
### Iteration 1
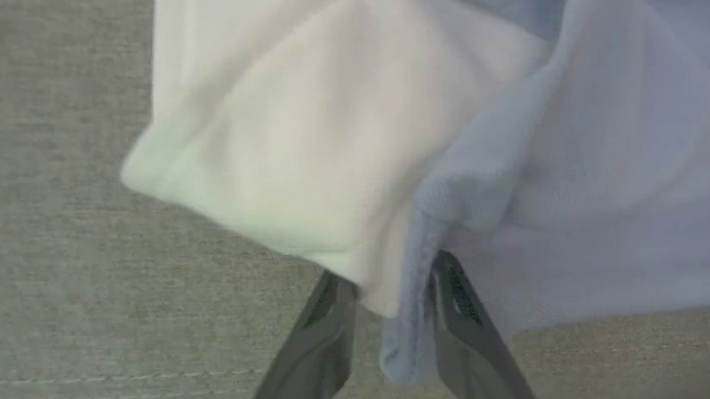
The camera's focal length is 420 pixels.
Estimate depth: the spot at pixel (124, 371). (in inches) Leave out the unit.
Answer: 4.6
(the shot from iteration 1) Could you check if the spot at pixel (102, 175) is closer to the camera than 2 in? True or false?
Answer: False.

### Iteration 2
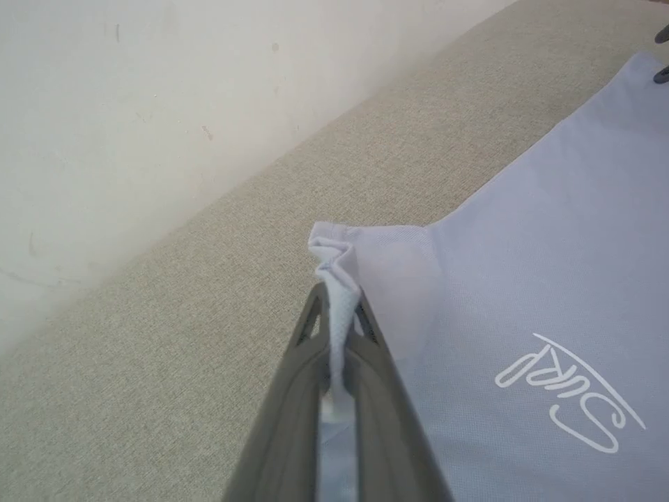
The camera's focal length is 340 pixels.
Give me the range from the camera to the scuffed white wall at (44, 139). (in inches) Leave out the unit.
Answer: 12.5
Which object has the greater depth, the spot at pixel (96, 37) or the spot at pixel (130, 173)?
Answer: spot at pixel (130, 173)

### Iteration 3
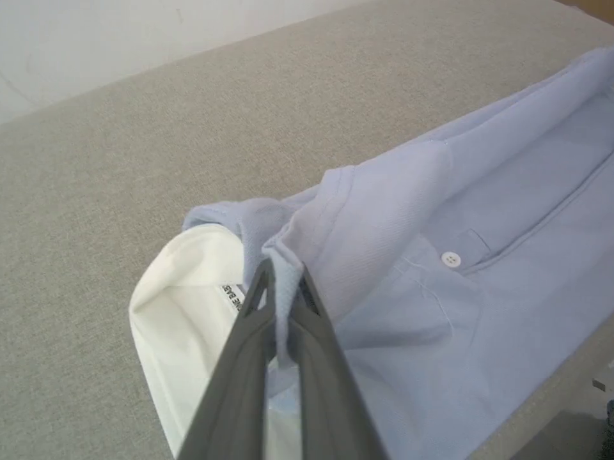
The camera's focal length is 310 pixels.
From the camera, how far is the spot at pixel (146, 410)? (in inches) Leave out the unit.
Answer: 6.9
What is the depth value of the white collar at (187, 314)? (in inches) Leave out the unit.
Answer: 7.6
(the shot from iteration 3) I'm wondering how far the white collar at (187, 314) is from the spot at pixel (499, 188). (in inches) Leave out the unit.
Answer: 10.1
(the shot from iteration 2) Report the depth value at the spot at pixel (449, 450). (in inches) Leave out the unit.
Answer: 6.6
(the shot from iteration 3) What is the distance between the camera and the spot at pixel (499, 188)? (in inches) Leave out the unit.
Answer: 10.3
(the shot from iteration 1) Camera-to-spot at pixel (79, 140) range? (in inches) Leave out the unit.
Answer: 4.5
